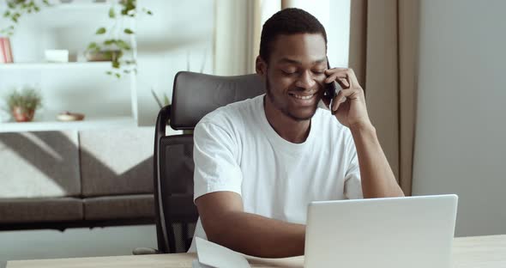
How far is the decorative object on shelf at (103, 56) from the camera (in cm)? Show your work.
Endpoints: (85, 55), (121, 54)
Real size ~ 24.7 cm
Apparent size = sqrt((121 - 85)**2 + (55 - 54)**2) = 36 px
Focal length ~ 630 px
Distance = focal length * real size / apparent size = 630 * 24.7 / 36 = 432.2 cm
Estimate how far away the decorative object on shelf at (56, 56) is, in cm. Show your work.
Endpoints: (44, 55), (68, 55)
Real size ~ 16.5 cm
Apparent size = 68 - 44 = 24 px
Distance = focal length * real size / apparent size = 630 * 16.5 / 24 = 433.1 cm
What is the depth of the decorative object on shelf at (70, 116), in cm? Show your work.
Endpoints: (56, 116), (85, 116)
Real size ~ 19.3 cm
Apparent size = 85 - 56 = 29 px
Distance = focal length * real size / apparent size = 630 * 19.3 / 29 = 419.3 cm
